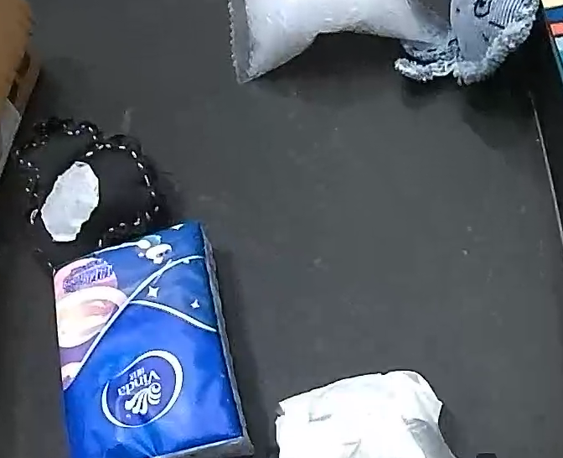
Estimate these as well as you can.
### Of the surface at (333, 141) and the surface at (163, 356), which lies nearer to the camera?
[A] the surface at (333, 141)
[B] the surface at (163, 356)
B

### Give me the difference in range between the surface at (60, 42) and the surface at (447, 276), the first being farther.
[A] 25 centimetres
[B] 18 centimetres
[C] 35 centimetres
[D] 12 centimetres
D

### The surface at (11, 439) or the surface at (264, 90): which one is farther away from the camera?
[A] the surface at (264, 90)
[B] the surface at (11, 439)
A

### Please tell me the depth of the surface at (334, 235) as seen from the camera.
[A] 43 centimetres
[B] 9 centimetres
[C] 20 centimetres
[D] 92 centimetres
C

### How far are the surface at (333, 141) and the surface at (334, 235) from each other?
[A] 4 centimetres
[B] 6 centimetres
A

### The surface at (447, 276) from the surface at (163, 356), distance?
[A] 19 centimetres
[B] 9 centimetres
B

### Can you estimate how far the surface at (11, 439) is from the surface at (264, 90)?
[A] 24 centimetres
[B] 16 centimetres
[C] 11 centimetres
B

